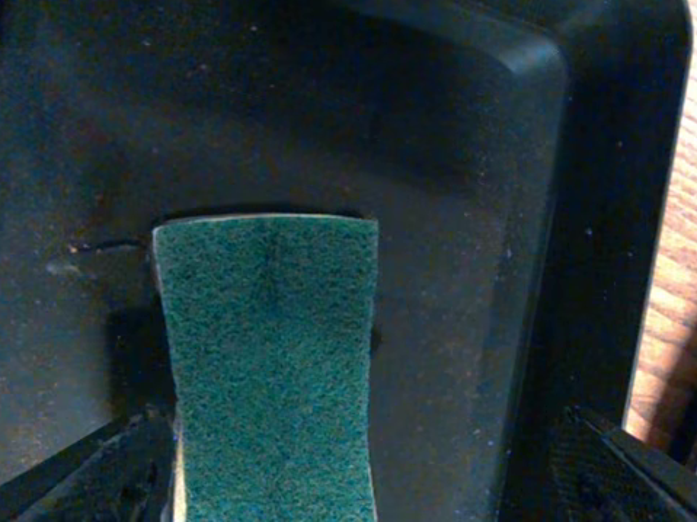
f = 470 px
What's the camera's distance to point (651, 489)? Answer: 2.6 in
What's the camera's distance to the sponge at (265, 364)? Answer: 4.7 in
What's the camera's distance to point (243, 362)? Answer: 4.6 in
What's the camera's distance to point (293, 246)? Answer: 4.7 in
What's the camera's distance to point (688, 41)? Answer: 5.1 in
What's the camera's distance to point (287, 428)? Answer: 4.8 in
